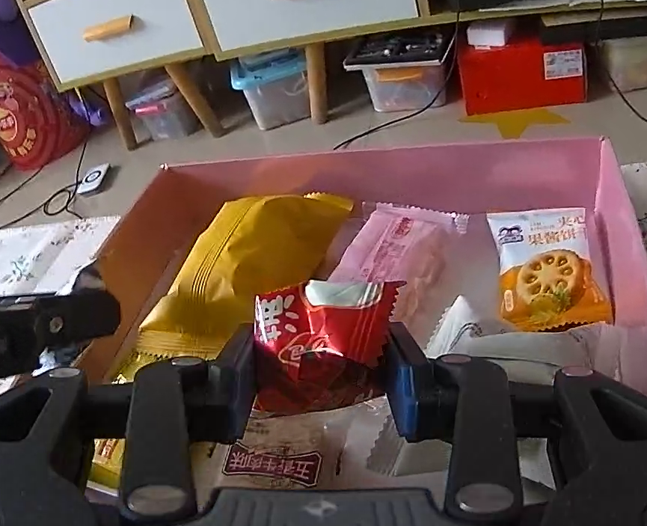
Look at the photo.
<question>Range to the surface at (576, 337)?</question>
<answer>161 millimeters</answer>
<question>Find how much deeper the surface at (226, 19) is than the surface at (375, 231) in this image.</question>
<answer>646 millimeters</answer>
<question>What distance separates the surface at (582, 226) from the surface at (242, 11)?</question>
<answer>805 millimeters</answer>
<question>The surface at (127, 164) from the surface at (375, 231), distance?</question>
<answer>1016 millimeters</answer>
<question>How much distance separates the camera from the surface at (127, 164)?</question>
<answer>1142 millimeters</answer>
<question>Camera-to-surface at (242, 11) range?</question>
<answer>880 millimeters</answer>
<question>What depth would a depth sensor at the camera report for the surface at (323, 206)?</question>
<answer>275 millimeters</answer>
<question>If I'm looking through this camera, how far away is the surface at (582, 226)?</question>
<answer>240 millimeters</answer>
